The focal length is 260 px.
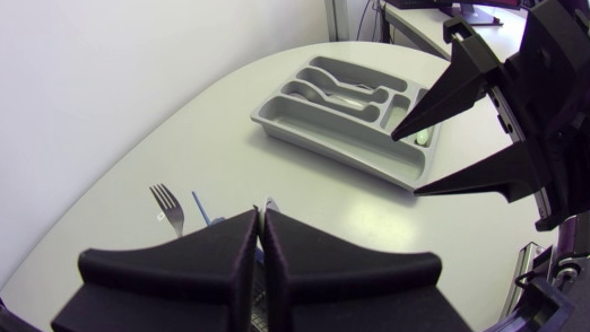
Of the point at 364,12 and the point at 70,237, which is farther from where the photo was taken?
the point at 364,12

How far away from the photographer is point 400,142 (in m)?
0.445

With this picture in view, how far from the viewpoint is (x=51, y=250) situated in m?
0.400

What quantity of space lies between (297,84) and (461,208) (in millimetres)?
437

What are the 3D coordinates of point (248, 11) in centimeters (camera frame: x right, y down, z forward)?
(-14.3, -51.1, 72.9)

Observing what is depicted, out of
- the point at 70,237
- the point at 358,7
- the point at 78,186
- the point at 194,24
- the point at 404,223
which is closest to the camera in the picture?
the point at 404,223

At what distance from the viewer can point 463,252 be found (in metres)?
0.332

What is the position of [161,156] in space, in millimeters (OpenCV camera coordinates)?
(-321, -20, 558)

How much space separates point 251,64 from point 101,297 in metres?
0.824

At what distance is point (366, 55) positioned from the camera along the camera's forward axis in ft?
2.353

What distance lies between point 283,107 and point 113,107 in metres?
0.433

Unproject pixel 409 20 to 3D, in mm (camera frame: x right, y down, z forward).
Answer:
(505, -588, 875)

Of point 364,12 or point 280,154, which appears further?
point 364,12

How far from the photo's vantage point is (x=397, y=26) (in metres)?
1.007

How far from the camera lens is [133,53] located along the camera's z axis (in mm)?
502

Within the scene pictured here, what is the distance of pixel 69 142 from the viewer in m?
0.445

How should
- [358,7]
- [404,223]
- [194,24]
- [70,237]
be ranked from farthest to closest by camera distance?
[358,7]
[194,24]
[70,237]
[404,223]

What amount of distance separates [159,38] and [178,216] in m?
0.516

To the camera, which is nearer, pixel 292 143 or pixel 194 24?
pixel 292 143

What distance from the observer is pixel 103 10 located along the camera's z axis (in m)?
0.380

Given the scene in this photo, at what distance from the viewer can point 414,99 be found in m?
0.507

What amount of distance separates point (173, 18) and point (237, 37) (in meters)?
0.247

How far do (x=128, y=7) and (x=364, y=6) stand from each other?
119.7cm
